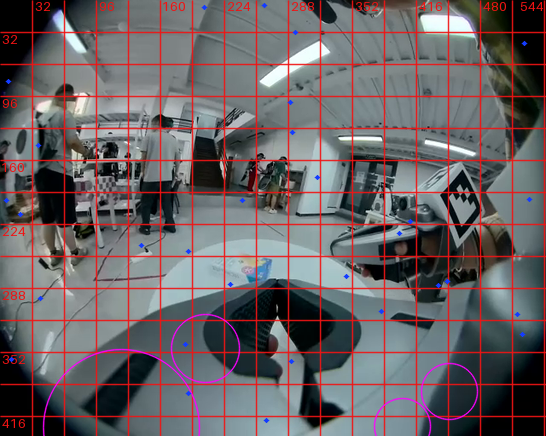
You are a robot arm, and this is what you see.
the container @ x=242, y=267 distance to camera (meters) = 0.27
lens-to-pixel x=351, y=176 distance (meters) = 4.51
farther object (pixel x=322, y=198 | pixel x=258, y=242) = pixel x=322, y=198
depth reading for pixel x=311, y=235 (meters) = 2.36
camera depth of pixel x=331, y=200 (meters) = 4.41
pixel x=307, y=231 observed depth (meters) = 2.54
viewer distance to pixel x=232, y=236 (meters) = 1.77
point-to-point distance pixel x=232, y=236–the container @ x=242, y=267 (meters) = 1.59
